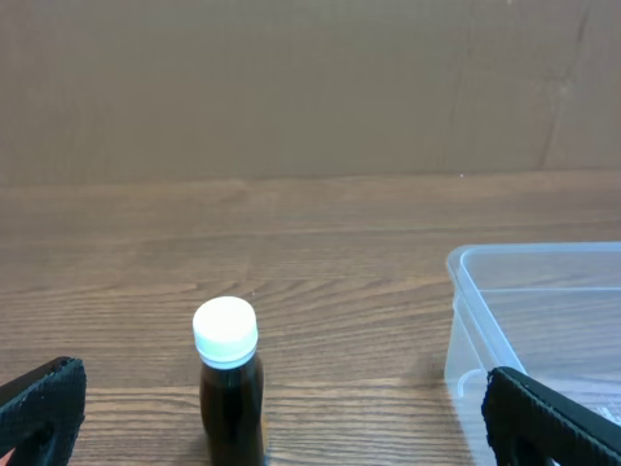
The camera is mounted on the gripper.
Camera distance of the surface at 109,395 (cm)? Leave out the unit. 28.4
how far away is the surface at 135,404 from the camera in this shot
Use cm. Leave out the unit. 27.9
How far is the surface at 189,392 away from the surface at 118,69 (cm)? Leave out the unit. 43.4
Between the surface at 17,368 and the surface at 481,69, how far is it (cm)? Leave out the unit. 60.4
Checking: how far is the surface at 189,392 from my camera right now (cm)? Leave out the unit. 28.8
Need to know how much deeper the surface at 591,56 is than the surface at 17,368. Use cm. Leave out the unit. 26.0
what is distance of the surface at 118,69 to the camera
Use cm. Leave out the unit. 52.6
Tell me how far it is between the surface at 135,404 and the surface at 591,56. Use cm. Leave out the unit. 65.8
